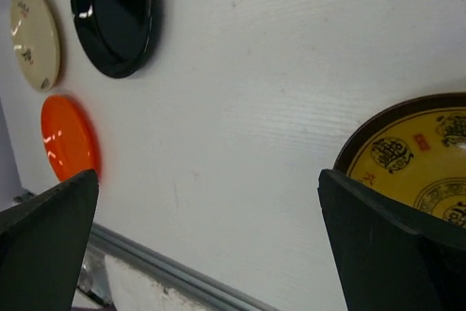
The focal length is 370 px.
Is the yellow plate @ column 433, row 153 still farther away than 2 centimeters along the line the tool tip is pointing? (yes/no) Yes.
How far does the hand have to reach forward to get level with the orange plate @ column 69, row 139? Report lengths in cm. A rough figure will do. Leave out the unit. 26
Which way to the orange plate @ column 69, row 139 from the tool tip, left or right? left
what sideways move puts the gripper in line with the yellow plate @ column 433, row 153? Report lengths in cm. A rough figure will do. Leave out the unit. Count right as positive. 13
